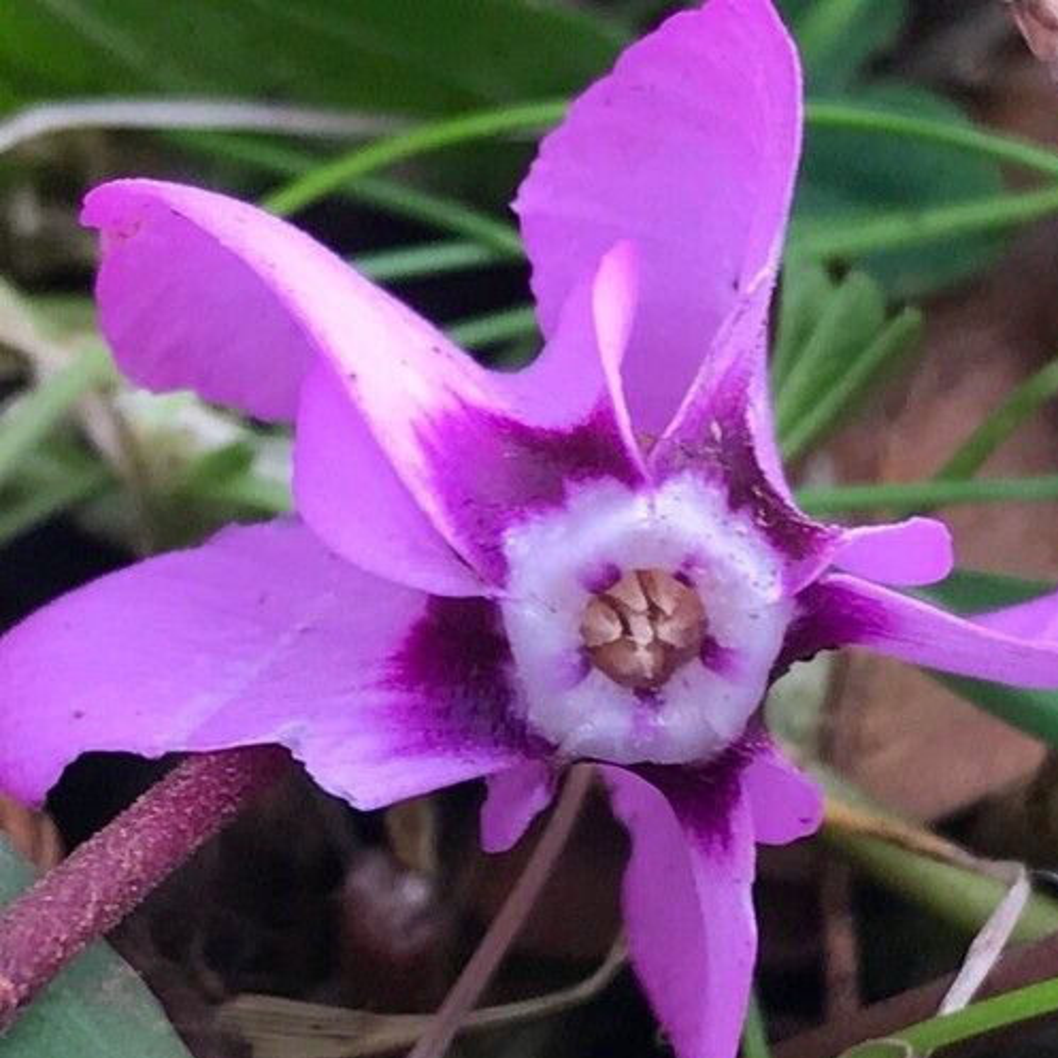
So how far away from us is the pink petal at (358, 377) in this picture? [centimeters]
7.8

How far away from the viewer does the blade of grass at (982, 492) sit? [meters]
0.102

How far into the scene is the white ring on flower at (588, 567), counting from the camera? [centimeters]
8.2

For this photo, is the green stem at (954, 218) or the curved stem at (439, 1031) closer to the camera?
curved stem

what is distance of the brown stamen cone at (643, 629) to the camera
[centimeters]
8.3

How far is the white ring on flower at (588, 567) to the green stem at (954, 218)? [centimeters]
3.8

